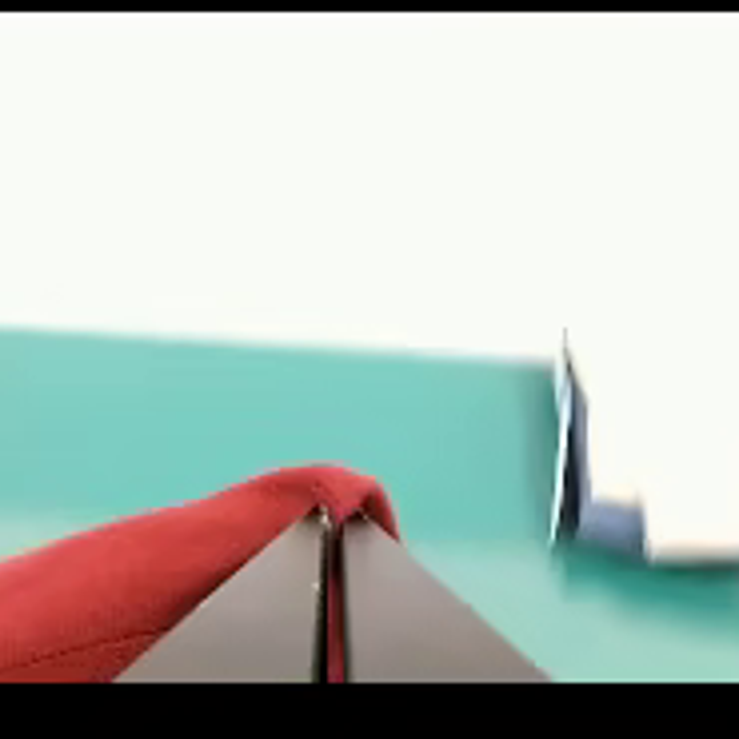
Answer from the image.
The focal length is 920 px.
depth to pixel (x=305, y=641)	11.5 cm
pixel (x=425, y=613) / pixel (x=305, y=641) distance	1.8 cm
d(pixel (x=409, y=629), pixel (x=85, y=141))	85.3 cm
